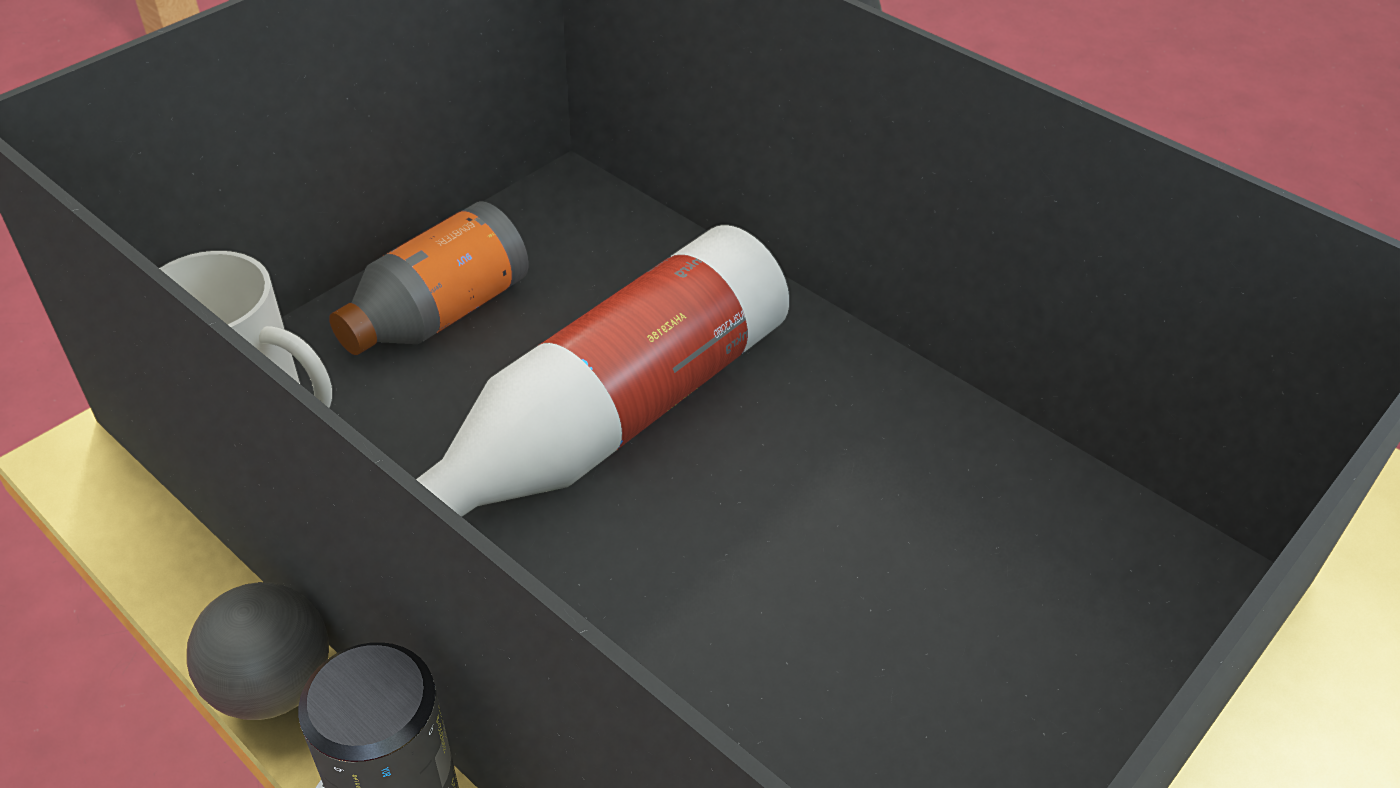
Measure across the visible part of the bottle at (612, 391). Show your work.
Actual span: about 7.3 cm
Opposite edges: (564, 328), (641, 430)
Span in the image = sqrt((641 - 564)^2 + (430 - 328)^2) = 128 px
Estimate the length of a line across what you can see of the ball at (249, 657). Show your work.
Actual span: about 6.5 cm
Opposite edges: (217, 710), (292, 590)
Span in the image = sqrt((292 - 217)^2 + (710 - 590)^2) = 142 px
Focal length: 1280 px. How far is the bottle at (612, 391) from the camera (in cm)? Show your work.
Depth = focal length * actual span / span in the image = 1280 * 7.3 / 128 = 73.0 cm
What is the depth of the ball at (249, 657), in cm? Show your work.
Depth = focal length * actual span / span in the image = 1280 * 6.5 / 142 = 58.6 cm
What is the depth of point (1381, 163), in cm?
208.9
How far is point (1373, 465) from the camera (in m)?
0.54
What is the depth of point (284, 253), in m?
0.82
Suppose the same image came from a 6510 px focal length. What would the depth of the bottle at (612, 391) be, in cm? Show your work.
Depth = focal length * actual span / span in the image = 6510 * 7.3 / 128 = 371.3 cm
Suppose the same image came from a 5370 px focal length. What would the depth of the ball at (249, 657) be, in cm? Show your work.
Depth = focal length * actual span / span in the image = 5370 * 6.5 / 142 = 245.8 cm
